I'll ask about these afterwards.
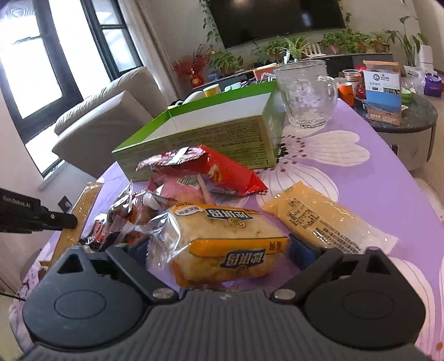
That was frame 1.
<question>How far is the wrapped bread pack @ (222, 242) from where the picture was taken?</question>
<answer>~10 centimetres</answer>
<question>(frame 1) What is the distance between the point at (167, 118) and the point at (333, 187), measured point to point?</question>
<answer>~40 centimetres</answer>
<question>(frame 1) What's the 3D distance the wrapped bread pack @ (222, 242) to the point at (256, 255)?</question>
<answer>~2 centimetres</answer>
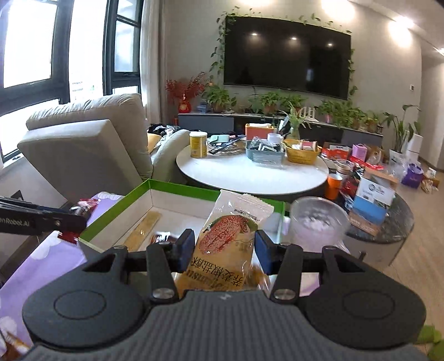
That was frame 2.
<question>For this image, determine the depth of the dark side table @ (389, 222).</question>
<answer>~63 centimetres</answer>
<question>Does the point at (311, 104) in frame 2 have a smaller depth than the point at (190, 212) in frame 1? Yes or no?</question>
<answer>no</answer>
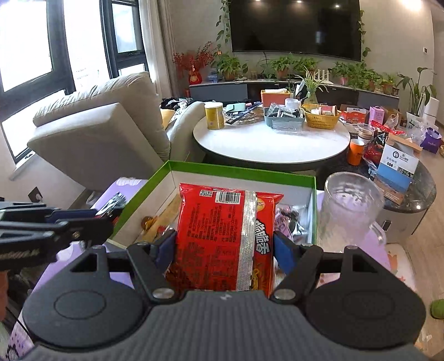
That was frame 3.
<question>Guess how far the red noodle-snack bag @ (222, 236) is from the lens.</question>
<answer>~12 centimetres</answer>
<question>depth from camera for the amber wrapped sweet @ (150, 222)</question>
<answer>~32 centimetres</answer>
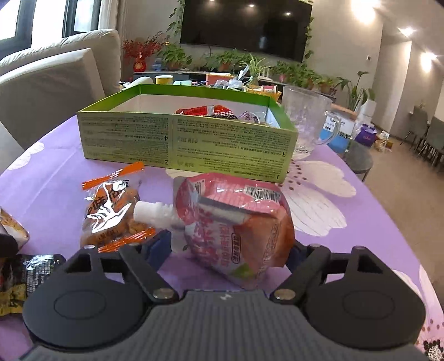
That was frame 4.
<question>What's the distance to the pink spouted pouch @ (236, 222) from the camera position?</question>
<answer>~9 centimetres</answer>
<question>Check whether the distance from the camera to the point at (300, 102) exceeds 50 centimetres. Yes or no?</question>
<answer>no</answer>
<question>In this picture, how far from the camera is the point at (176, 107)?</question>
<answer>~38 centimetres</answer>
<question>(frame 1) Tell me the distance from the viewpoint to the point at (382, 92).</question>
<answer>~48 centimetres</answer>
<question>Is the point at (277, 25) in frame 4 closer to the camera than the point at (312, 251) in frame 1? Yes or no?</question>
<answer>no</answer>
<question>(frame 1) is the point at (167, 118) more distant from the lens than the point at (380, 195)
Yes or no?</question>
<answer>yes</answer>
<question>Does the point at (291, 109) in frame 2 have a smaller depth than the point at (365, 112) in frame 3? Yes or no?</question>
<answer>yes</answer>
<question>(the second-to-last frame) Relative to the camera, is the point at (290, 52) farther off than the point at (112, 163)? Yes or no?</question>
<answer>yes</answer>
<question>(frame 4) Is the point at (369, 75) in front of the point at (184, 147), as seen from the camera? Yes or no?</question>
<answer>no</answer>
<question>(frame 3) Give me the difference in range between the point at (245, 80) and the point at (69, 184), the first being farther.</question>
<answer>~100 centimetres</answer>
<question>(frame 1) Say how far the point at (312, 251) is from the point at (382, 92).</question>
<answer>~71 centimetres</answer>
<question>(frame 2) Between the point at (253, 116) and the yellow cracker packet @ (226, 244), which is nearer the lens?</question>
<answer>the yellow cracker packet @ (226, 244)</answer>
